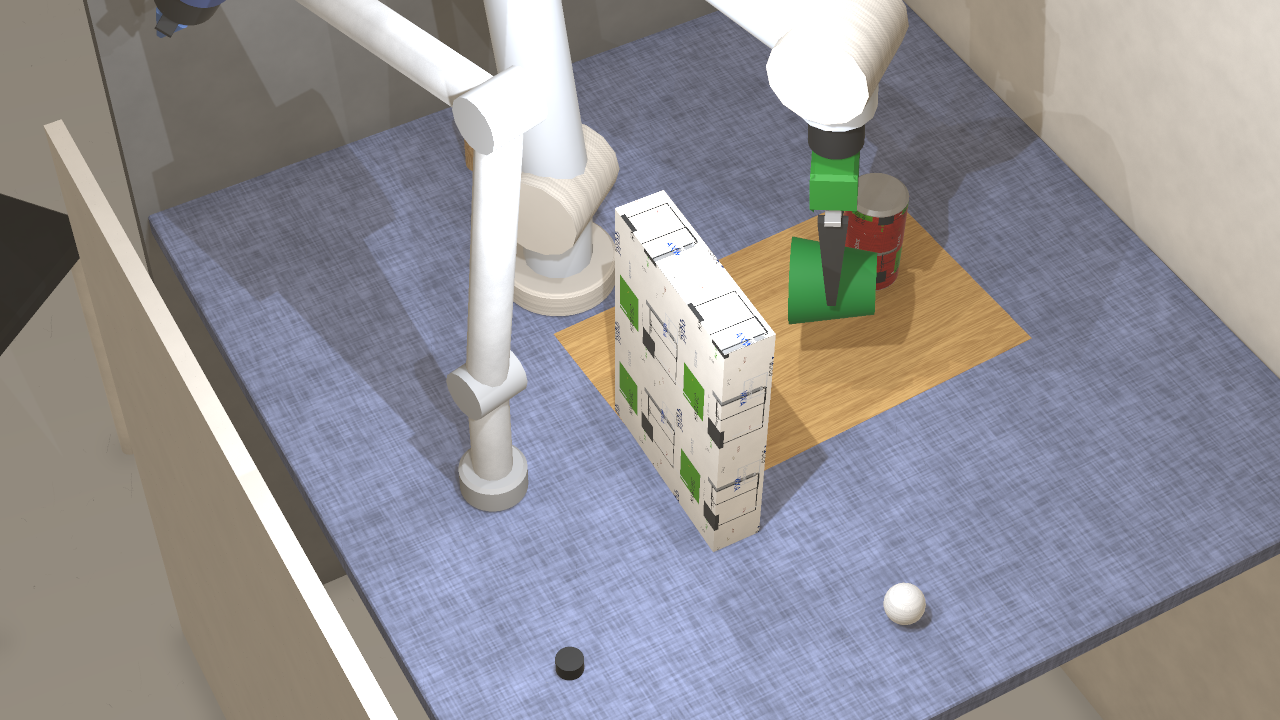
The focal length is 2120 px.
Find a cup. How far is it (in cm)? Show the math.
Position in the image: (813, 287)
Edge pixels: (789, 280), (875, 284)
Size in pixels = √((875 - 789)² + (284 - 280)²) = 86 px
True size ≈ 8.6 cm
Distance = focal length × true size / size in pixels = 2120 × 8.6 / 86 = 212.0 cm
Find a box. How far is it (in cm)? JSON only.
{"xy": [691, 369], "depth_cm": 194.2}
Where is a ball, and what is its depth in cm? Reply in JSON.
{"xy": [904, 603], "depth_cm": 199.3}
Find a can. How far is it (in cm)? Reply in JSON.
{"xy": [879, 223], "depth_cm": 222.2}
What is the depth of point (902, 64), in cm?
255.2
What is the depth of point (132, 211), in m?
3.504
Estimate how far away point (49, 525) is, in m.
3.080
